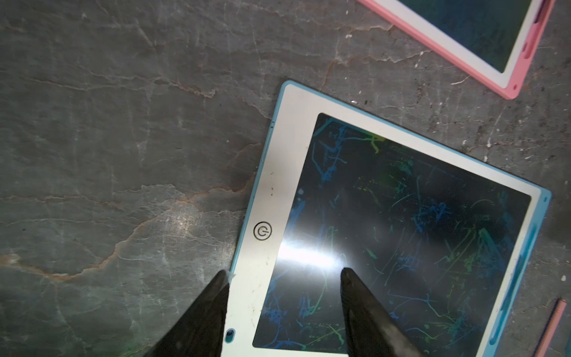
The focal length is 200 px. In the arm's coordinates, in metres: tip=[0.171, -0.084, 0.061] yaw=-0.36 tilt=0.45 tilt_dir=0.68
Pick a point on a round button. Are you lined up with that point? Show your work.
Round button: at (262, 229)
Spot straight below the gripper: (268, 242)
Offset right in the picture: about -0.004 m
Offset up in the picture: about 0.009 m
Picture right, in the arm's axes = (cos(yaw), sin(yaw)) = (cos(-0.36), sin(-0.36)) = (0.936, -0.352)
Picture up, in the arm's axes = (-sin(yaw), cos(yaw)) = (0.352, 0.936)
Move = offset right * picture right + offset up * picture up = -0.004 * (0.936, -0.352) + 0.009 * (0.352, 0.936) = (-0.001, 0.010) m
New position = tip + move = (0.171, -0.084) + (-0.001, 0.010) = (0.170, -0.074) m
Length of the move = sqrt((-0.001)^2 + 0.010^2) = 0.010 m
Lined up (within 0.02 m)? 0.010 < 0.02, so yes
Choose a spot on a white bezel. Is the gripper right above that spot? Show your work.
White bezel: at (302, 104)
Spot straight below the gripper: (268, 242)
Offset right in the picture: about 0.024 m
Offset up in the picture: about 0.090 m
Picture right, in the arm's axes = (cos(yaw), sin(yaw)) = (cos(-0.36), sin(-0.36)) = (0.936, -0.352)
Picture up, in the arm's axes = (-sin(yaw), cos(yaw)) = (0.352, 0.936)
Move = offset right * picture right + offset up * picture up = 0.024 * (0.936, -0.352) + 0.090 * (0.352, 0.936) = (0.054, 0.076) m
New position = tip + move = (0.171, -0.084) + (0.054, 0.076) = (0.225, -0.008) m
Length of the move = sqrt(0.054^2 + 0.076^2) = 0.093 m
Lined up (within 0.02 m)? 0.093 >= 0.02, so no
